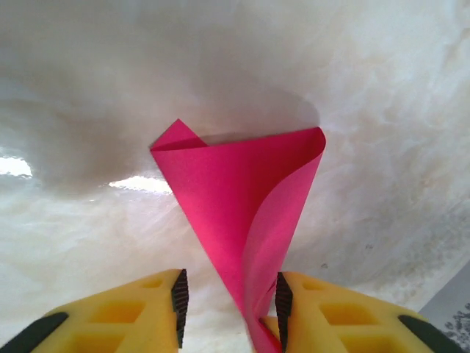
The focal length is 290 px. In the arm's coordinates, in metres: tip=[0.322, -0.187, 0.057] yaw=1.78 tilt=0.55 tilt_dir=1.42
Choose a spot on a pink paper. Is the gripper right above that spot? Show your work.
Pink paper: at (240, 191)
Where the gripper would land: (185, 210)
Error right in the picture ~ 0.023 m
Error up in the picture ~ 0.004 m
Picture right, in the arm's axes = (cos(yaw), sin(yaw)) = (cos(1.78), sin(1.78)) = (-0.208, 0.978)
Picture up, in the arm's axes = (-sin(yaw), cos(yaw)) = (-0.978, -0.208)
Move = error right * picture right + error up * picture up = 0.023 * (-0.208, 0.978) + 0.004 * (-0.978, -0.208) = (-0.009, 0.022) m
New position = tip + move = (0.322, -0.187) + (-0.009, 0.022) = (0.313, -0.165) m
Distance to move = sqrt((-0.009)**2 + 0.022**2) = 0.024 m
Lined up (within 0.02 m)? 0.024 >= 0.02, so no
